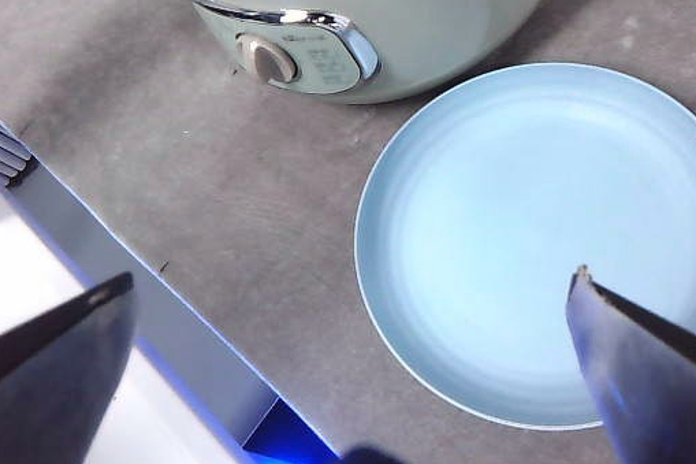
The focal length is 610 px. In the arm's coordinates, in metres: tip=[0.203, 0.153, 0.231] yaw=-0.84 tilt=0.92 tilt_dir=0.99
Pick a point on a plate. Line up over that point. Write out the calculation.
Plate: pixel (543, 169)
Spot straight below the gripper: (482, 418)
Gap right in the image ≈ 0.047 m
Gap up in the image ≈ 0.135 m
Image right, in the arm's axes = (cos(yaw), sin(yaw)) = (cos(-0.84), sin(-0.84)) = (0.667, -0.745)
Image up, in the arm's axes = (-sin(yaw), cos(yaw)) = (0.745, 0.667)
Move = gap right × image right + gap up × image up = 0.047 × (0.667, -0.745) + 0.135 × (0.745, 0.667) = (0.132, 0.055) m
Target = tip + move = (0.203, 0.153) + (0.132, 0.055) = (0.335, 0.208) m
Length of the move = √(0.132² + 0.055²) = 0.143 m
Lined up already (within 0.02 m)? 0.143 ≥ 0.02, so no
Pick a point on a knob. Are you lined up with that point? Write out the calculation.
Knob: pixel (267, 62)
Spot straight below the gripper: (482, 418)
Gap right in the image ≈ -0.097 m
Gap up in the image ≈ 0.186 m
Image right, in the arm's axes = (cos(yaw), sin(yaw)) = (cos(-0.84), sin(-0.84)) = (0.667, -0.745)
Image up, in the arm's axes = (-sin(yaw), cos(yaw)) = (0.745, 0.667)
Move = gap right × image right + gap up × image up = -0.097 × (0.667, -0.745) + 0.186 × (0.745, 0.667) = (0.074, 0.196) m
Target = tip + move = (0.203, 0.153) + (0.074, 0.196) = (0.277, 0.349) m
Length of the move = √(0.074² + 0.196²) = 0.210 m
Lined up (within 0.02 m)? 0.210 ≥ 0.02, so no
